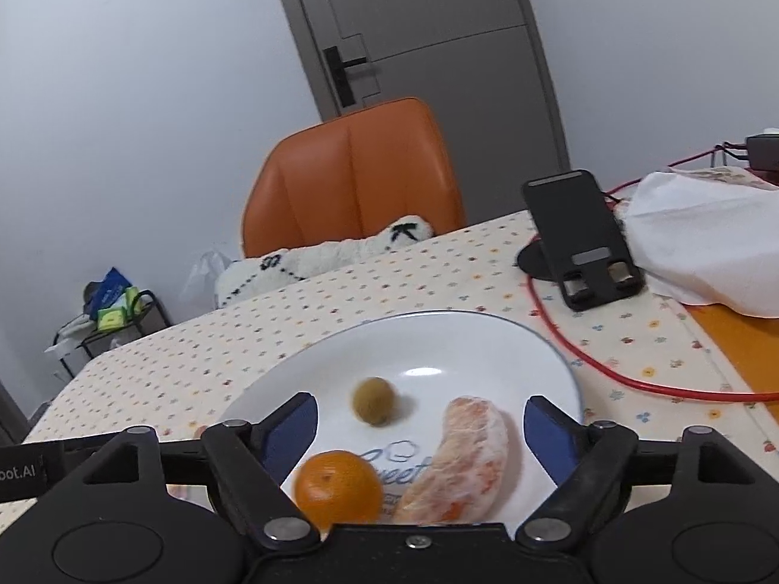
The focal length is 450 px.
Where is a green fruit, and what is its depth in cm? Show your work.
Location: (374, 397)
Edge pixels: (358, 384), (391, 418)
Size in the image = √((391 - 358)² + (418 - 384)²) = 47 px
Actual size ≈ 2.8 cm
Distance from the camera = focal length · actual size / size in the image = 450 · 2.8 / 47 = 26.8 cm
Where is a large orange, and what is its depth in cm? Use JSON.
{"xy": [338, 486], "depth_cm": 17.7}
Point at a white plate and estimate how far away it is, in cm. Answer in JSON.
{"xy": [436, 357], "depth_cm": 27.0}
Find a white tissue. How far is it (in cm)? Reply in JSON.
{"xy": [707, 242], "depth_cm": 23.7}
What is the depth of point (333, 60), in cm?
143.3
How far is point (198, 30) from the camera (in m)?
1.31
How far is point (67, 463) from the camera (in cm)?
11.3
